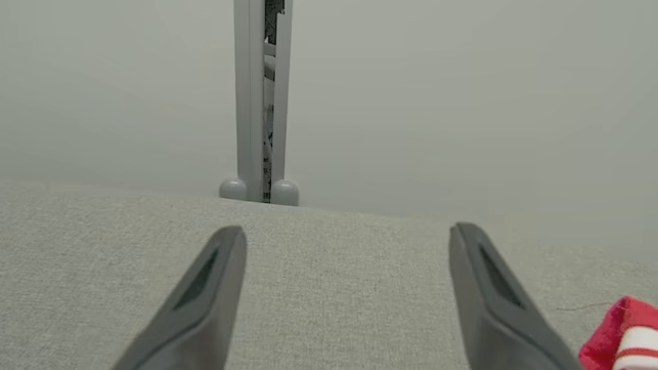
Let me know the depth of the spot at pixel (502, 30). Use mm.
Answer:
Around 609 mm
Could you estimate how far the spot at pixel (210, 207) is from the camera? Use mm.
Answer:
Around 426 mm
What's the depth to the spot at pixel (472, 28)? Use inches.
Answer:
Around 24.0 in
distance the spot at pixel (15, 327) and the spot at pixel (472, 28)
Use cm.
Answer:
Around 55.0 cm
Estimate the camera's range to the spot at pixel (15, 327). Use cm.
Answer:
Around 26.6 cm
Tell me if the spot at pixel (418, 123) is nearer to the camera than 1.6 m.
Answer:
Yes
